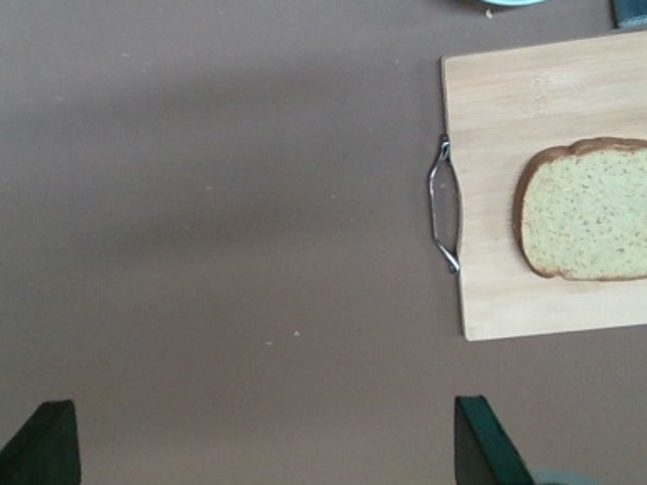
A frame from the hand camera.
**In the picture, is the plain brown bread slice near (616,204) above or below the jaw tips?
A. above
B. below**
A

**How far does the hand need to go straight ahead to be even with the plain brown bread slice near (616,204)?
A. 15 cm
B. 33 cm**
B

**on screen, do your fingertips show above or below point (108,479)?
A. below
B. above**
B

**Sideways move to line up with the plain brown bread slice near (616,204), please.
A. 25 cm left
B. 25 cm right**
B

